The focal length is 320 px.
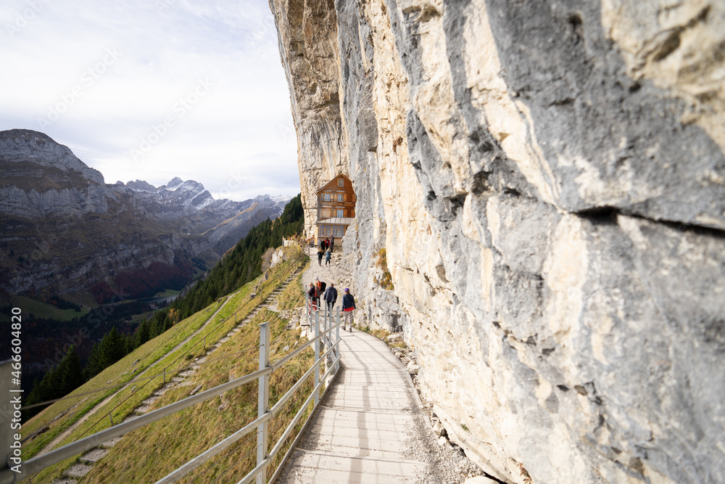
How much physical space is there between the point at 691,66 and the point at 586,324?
5.52ft

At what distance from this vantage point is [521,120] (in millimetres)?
2623

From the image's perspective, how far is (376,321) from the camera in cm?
1390

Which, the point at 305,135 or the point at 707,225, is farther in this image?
the point at 305,135

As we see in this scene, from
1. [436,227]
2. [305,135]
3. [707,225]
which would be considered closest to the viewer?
[707,225]

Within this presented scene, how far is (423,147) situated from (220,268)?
6324cm

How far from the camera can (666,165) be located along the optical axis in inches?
75.0

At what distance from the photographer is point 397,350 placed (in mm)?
10344

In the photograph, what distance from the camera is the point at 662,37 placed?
179 cm

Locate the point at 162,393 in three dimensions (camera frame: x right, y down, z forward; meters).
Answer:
(-10.89, 8.26, 17.30)

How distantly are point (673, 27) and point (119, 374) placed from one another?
37.9 meters

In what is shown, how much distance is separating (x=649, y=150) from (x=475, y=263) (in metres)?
1.99

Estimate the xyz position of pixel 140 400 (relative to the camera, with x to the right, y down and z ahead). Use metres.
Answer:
(-11.55, 8.26, 16.50)

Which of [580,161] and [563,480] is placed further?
[563,480]

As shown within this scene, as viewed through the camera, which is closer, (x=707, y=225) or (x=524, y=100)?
(x=707, y=225)

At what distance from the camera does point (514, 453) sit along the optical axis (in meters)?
3.20

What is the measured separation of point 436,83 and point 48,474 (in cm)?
1783

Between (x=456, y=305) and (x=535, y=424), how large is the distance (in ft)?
7.36

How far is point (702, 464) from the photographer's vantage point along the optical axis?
1.85m

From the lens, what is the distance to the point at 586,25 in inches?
83.0

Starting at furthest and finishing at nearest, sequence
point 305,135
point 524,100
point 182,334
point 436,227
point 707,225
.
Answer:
point 305,135
point 182,334
point 436,227
point 524,100
point 707,225

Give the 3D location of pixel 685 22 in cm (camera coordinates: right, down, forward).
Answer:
(174, -118, 171)

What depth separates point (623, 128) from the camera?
6.67 ft
